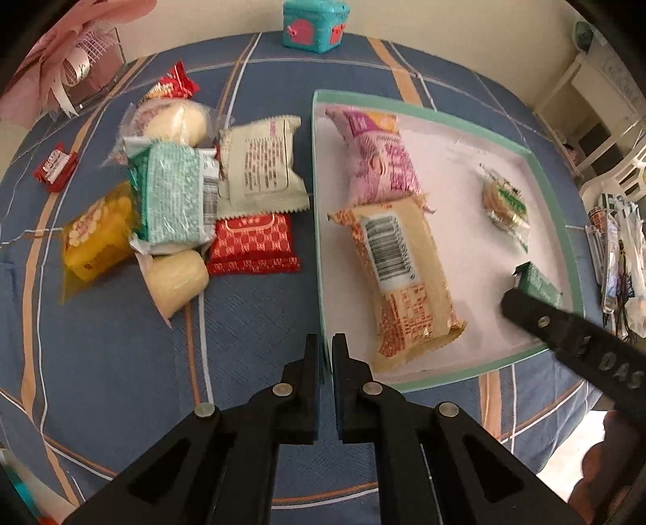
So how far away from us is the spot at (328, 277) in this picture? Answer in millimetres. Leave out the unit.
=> 153
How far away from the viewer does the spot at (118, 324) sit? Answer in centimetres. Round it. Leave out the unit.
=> 13
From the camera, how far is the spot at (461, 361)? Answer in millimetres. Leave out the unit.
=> 154
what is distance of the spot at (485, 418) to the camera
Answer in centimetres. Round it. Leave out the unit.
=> 14
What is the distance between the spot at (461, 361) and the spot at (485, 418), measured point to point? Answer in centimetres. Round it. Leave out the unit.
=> 6
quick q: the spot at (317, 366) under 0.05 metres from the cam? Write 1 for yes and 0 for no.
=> 0
